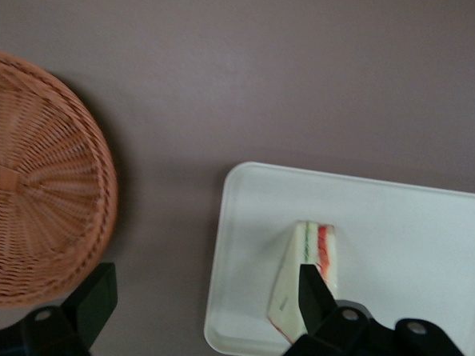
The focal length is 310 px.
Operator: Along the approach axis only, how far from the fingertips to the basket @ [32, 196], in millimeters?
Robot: ~224 mm
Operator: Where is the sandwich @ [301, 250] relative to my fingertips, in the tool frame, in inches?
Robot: right: 4.0 in; down: 3.5 in; forward: 8.6 in
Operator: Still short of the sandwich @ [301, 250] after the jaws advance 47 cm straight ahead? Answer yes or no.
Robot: no
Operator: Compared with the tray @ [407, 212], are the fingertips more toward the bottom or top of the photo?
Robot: bottom
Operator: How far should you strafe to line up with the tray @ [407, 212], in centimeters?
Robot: right: 23.8 cm
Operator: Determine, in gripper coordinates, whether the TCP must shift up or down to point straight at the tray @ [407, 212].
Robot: down
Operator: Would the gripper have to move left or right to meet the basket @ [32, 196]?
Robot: left
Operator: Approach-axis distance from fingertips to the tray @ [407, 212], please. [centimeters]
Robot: ~22.8 cm
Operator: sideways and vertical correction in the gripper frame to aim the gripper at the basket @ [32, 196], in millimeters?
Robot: left: 238 mm; down: 20 mm
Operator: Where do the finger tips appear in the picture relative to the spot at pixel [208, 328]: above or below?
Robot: above
